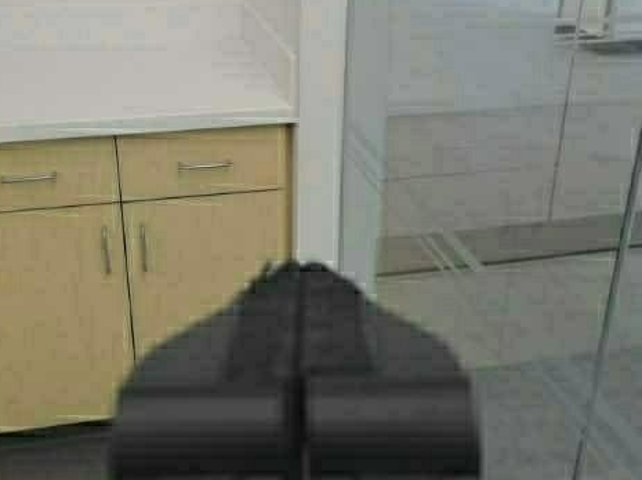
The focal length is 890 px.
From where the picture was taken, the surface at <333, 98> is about 1644mm away.
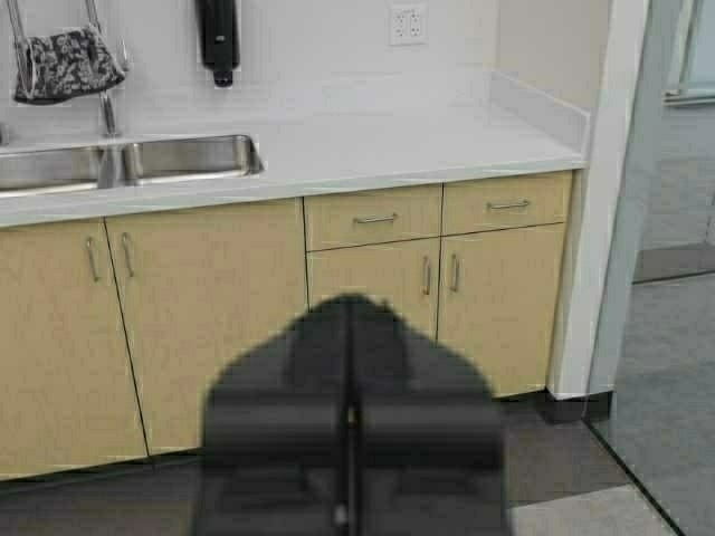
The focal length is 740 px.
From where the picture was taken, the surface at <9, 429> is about 1722mm away.
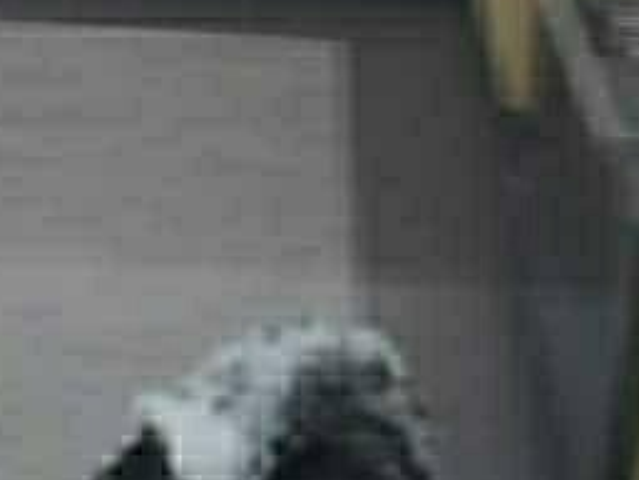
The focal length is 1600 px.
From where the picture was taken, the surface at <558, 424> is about 2162mm away.
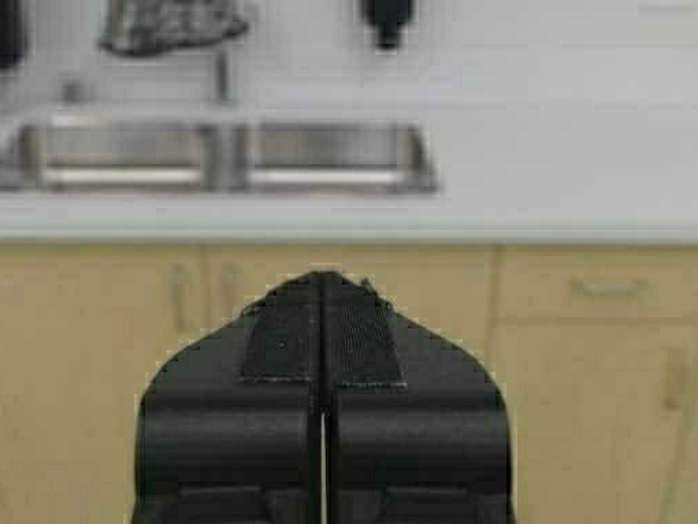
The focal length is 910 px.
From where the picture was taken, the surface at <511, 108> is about 1694mm away.
